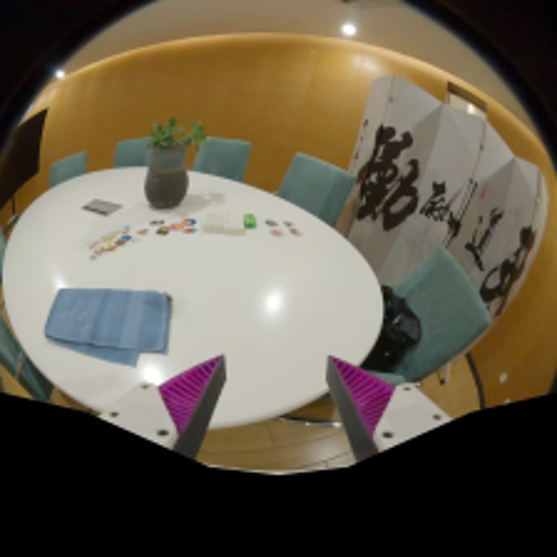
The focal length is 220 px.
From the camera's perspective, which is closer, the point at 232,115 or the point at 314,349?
the point at 314,349

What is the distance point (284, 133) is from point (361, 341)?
2.612 metres

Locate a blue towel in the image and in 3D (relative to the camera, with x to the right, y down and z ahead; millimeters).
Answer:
(110, 317), at (-392, 91, 385)

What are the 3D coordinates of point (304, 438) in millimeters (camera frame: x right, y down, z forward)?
(143, 895, 954)

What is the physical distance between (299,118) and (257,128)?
1.817 feet

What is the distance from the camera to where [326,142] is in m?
2.187

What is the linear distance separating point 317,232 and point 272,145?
6.835 ft

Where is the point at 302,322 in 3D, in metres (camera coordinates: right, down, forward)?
(0.058, 0.110, 0.532)

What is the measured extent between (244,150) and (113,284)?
1.437 m

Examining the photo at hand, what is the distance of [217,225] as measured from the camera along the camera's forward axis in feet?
2.441

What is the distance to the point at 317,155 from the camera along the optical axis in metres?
2.327

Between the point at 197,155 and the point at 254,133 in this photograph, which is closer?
the point at 197,155

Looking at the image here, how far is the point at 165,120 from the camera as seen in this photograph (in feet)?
6.972

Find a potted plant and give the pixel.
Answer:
[170, 165]

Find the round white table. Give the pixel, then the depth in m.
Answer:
(249, 312), 0.520 m

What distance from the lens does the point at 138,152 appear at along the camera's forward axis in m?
1.397

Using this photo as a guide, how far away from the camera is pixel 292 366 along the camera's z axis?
43.3 centimetres

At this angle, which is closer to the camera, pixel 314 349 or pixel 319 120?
pixel 314 349

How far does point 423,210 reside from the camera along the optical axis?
4.054ft

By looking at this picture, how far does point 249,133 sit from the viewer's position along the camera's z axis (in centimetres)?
232.3
